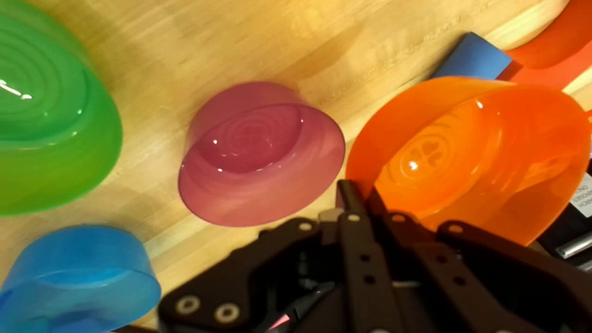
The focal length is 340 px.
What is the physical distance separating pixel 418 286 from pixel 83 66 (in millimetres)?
173

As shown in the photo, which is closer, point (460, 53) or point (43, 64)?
point (43, 64)

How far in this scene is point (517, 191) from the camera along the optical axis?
197 mm

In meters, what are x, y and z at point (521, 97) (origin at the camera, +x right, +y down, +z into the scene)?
(0.107, -0.033, 0.161)

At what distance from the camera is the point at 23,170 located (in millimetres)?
203

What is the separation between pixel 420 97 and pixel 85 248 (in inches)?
10.23

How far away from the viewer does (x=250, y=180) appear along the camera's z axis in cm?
29.0

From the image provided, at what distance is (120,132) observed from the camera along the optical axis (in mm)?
178

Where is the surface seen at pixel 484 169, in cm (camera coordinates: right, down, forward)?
(11.5, 0.2, 20.8)

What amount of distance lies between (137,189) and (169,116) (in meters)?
0.076

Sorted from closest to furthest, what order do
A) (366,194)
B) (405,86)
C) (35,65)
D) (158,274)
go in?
(366,194) → (35,65) → (405,86) → (158,274)

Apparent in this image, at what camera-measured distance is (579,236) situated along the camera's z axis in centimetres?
203.7

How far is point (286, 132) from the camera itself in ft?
0.897

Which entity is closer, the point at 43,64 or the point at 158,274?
the point at 43,64

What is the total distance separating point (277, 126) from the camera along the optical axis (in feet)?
0.871

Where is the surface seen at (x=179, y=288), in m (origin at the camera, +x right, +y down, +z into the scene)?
(-0.031, 0.032, 0.089)

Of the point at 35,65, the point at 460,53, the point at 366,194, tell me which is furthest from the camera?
the point at 460,53

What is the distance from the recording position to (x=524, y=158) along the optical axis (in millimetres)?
189

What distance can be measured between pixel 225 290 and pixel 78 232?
24.1 centimetres

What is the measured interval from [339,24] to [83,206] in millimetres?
234

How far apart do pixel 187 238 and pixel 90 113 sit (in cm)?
17.1

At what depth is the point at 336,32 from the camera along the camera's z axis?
9.00 inches

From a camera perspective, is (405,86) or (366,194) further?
(405,86)
